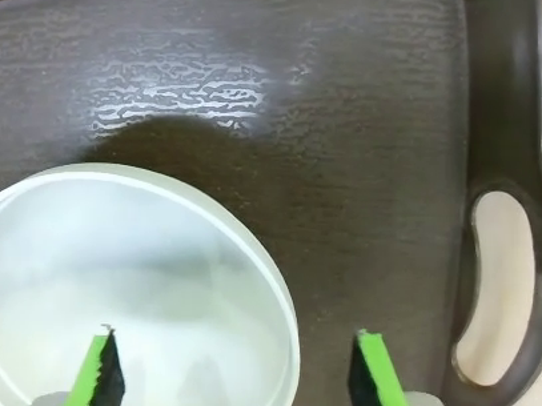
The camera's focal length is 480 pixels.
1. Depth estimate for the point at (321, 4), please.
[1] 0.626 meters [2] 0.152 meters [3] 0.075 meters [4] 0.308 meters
[2]
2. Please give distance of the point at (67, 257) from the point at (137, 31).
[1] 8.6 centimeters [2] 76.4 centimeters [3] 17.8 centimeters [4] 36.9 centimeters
[1]
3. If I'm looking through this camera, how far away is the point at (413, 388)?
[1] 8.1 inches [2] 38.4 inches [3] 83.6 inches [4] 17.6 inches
[1]
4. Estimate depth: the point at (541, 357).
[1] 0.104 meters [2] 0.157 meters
[2]
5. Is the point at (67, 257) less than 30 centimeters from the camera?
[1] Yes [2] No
[1]
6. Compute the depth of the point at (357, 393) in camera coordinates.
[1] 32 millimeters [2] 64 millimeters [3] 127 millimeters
[3]
